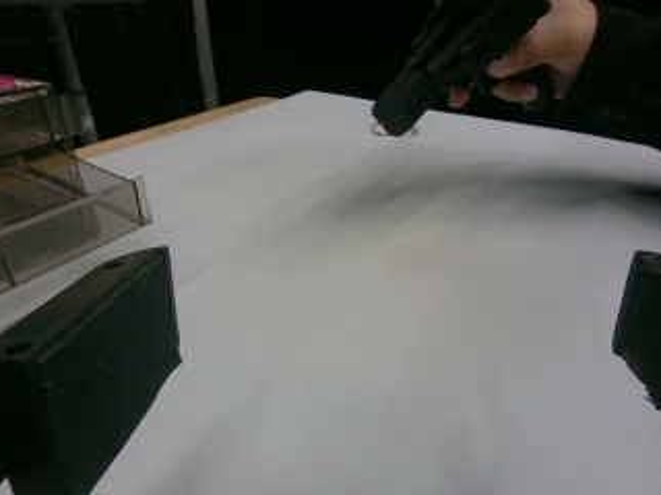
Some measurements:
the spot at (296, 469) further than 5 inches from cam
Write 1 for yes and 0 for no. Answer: 1
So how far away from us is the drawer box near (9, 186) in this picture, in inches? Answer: The depth is 10.9 inches.
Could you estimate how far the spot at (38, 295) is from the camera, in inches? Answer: Its depth is about 10.7 inches.
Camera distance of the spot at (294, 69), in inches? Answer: The camera is 38.6 inches from the spot at (294, 69).
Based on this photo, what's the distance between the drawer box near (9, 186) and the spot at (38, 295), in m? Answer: It comes to 0.068 meters.
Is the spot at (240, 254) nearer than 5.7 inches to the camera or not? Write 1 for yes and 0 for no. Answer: 0
